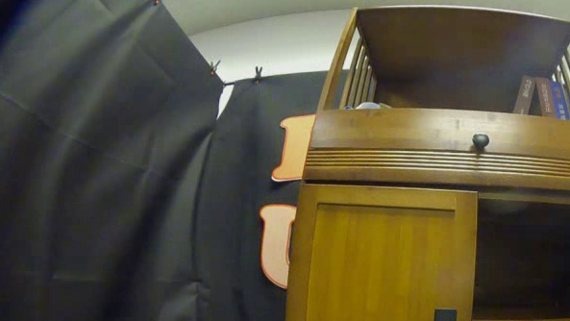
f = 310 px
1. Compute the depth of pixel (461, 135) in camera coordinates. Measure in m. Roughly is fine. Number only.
0.43
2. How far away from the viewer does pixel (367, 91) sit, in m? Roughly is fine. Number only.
0.87
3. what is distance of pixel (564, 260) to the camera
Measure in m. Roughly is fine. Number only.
0.47
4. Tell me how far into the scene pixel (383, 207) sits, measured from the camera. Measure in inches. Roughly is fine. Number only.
17
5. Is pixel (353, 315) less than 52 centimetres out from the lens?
Yes.
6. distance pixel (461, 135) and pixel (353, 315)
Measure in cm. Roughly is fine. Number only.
36
